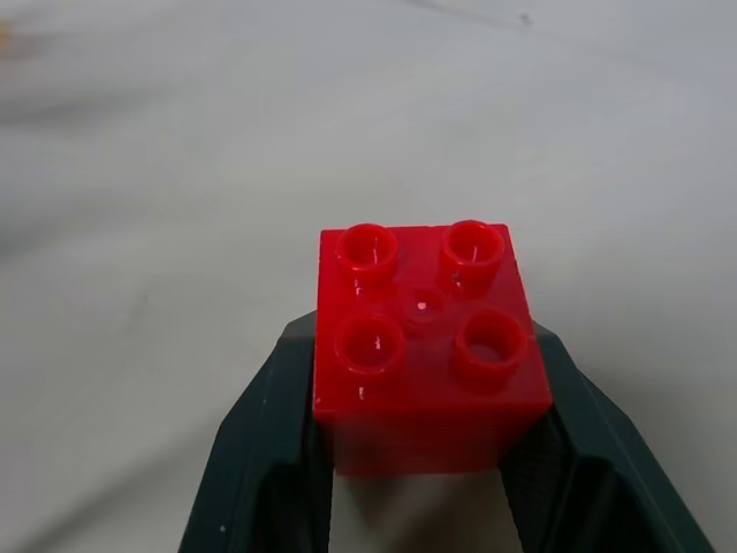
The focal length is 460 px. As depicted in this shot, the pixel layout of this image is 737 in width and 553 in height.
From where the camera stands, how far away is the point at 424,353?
0.065 metres

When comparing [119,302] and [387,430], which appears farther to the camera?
[119,302]

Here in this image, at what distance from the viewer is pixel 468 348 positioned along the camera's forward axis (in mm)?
61

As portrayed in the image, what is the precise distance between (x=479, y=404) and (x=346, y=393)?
0.71 inches

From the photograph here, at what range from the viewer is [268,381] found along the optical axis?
0.225 ft

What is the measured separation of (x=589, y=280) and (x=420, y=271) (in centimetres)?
4.9

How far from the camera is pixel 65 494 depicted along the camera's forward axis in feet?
0.308

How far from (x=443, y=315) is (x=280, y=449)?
0.030 metres

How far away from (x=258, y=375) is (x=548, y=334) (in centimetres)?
4.9

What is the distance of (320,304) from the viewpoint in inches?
2.78

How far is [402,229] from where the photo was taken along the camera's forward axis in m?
0.077

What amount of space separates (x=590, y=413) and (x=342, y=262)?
41 mm

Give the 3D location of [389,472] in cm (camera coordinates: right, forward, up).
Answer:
(0.5, 8.6, -3.7)

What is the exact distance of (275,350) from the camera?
7.5cm

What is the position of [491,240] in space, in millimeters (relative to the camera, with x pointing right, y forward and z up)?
(20, 72, 6)

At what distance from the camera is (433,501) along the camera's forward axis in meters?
0.084

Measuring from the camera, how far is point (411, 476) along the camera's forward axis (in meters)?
0.086

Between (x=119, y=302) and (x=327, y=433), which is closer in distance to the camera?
(x=327, y=433)

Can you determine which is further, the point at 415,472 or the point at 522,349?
the point at 415,472

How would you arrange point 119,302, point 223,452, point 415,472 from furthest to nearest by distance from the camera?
point 119,302 > point 415,472 > point 223,452

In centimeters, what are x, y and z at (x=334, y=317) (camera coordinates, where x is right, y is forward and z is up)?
(-0.4, 6.9, -0.6)

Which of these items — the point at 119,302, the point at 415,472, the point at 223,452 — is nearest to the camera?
the point at 223,452
